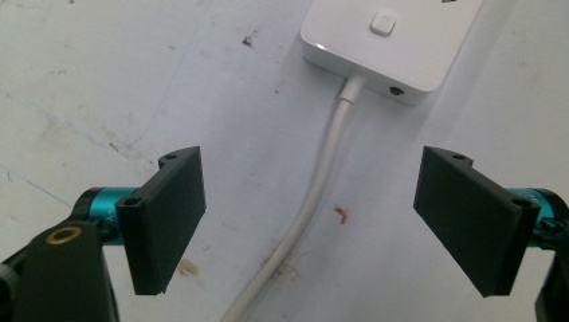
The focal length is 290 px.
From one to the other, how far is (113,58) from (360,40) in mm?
185

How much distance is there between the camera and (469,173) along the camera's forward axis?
0.082m

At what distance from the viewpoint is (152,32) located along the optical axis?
0.220 meters

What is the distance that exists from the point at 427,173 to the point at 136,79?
8.24 inches

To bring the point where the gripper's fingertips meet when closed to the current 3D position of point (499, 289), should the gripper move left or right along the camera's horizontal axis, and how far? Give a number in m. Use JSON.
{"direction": "right", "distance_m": 0.043}

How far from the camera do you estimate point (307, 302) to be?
18.4cm

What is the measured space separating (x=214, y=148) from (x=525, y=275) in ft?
0.677

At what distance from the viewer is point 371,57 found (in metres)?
0.162

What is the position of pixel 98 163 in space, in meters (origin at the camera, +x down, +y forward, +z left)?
(0.002, 0.217, 0.139)

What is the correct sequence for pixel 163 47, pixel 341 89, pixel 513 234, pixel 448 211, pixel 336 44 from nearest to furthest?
pixel 513 234, pixel 448 211, pixel 336 44, pixel 341 89, pixel 163 47

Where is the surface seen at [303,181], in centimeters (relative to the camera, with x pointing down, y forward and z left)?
(1.4, 19.1, -1.4)

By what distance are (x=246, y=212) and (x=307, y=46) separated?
0.370 ft

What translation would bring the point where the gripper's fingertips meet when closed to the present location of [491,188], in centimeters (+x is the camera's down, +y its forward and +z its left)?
(0.1, -3.8, -4.3)

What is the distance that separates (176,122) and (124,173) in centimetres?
5.5

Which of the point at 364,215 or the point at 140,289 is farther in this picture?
the point at 364,215

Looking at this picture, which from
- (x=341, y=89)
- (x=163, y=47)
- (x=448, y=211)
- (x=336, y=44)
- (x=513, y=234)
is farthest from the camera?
(x=163, y=47)

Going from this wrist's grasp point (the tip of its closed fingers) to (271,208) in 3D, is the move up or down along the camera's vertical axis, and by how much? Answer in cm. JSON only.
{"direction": "down", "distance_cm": 2.5}

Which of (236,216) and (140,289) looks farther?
(236,216)

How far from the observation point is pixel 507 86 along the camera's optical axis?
17.8 cm

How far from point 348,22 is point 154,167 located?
6.31 inches

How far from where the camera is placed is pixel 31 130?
0.229 m

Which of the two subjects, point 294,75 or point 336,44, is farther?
point 294,75

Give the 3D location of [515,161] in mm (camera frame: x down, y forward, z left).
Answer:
(1, 173, -140)

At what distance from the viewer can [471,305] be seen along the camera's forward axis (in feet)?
0.558

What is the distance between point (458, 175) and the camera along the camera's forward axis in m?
0.085

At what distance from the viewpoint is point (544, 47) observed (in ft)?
0.586

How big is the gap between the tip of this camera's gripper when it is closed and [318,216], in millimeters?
82
